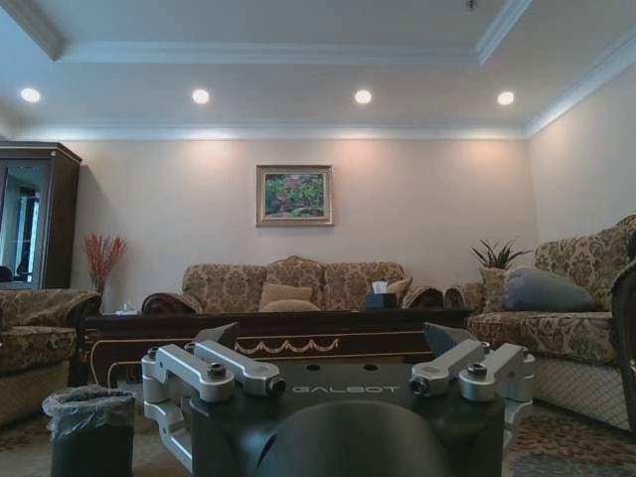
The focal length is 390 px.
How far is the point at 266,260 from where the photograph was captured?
3.935 m

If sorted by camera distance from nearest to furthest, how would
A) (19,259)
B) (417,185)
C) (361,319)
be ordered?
(361,319) → (19,259) → (417,185)

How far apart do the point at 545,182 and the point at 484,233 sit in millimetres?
826

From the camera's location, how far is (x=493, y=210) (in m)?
4.187

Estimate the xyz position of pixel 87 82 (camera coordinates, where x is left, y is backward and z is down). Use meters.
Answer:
(2.004, -3.428, -1.417)

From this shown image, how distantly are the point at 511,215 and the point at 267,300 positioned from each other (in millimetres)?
2774

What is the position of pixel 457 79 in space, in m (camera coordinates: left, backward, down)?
(-1.329, -3.555, -1.492)

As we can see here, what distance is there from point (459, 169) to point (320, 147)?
1543 millimetres

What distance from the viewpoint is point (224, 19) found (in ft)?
9.453

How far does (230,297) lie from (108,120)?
232.9cm

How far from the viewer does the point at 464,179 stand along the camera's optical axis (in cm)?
423.3

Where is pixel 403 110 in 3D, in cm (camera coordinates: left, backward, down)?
(-95.4, -407.9, -138.0)

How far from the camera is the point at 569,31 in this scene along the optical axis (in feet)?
9.696

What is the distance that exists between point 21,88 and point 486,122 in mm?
4677

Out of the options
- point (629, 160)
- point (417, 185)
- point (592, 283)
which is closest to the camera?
point (592, 283)

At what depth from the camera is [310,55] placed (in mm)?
3222

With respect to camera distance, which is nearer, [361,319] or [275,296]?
[361,319]

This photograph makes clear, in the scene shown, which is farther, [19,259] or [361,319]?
[19,259]

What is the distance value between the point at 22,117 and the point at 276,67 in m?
2.810

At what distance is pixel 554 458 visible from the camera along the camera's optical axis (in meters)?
1.313

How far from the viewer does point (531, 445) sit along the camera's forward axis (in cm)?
143.6

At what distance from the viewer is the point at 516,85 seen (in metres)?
3.683
